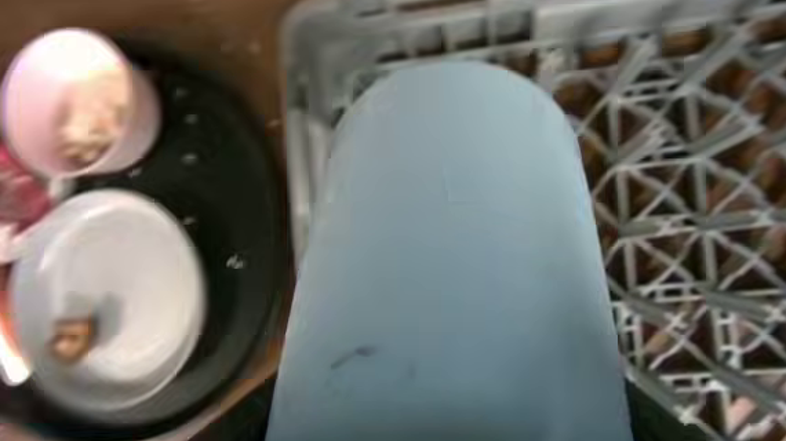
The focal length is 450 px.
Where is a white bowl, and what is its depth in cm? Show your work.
Pixel: (108, 263)
Endpoints: (76, 196), (138, 402)
Apparent span = √((138 − 76)² + (402 − 196)²) = 215 px
Real span ≈ 19.2 cm
Distance from the camera = focal length × real span / apparent span = 450 × 19.2 / 215 = 40.2 cm
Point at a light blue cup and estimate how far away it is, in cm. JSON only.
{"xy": [451, 372], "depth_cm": 6.3}
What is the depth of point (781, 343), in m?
0.320
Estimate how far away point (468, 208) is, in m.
0.080
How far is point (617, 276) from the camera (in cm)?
33.9
